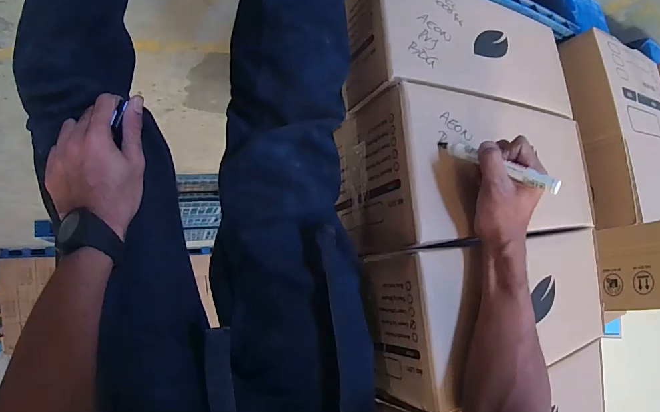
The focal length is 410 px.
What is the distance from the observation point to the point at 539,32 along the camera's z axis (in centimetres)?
58.7

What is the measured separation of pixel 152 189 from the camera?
0.38m

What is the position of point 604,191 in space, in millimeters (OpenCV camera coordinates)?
(460, -27, 586)

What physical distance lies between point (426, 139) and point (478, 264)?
14.7 centimetres

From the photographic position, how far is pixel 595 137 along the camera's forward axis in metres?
0.60

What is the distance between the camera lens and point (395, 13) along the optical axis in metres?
0.46

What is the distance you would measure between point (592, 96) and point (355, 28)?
17.18 inches

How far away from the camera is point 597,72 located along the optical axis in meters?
0.59

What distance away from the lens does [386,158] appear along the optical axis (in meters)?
0.46

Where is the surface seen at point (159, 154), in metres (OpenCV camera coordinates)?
(-0.177, -0.052, 0.395)

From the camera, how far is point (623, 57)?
621mm

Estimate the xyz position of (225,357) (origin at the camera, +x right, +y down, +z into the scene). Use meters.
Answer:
(-0.097, 0.130, 0.336)

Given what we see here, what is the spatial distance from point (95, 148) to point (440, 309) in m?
0.36

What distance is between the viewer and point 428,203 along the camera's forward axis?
1.384 ft

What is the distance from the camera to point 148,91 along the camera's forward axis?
115.4 centimetres
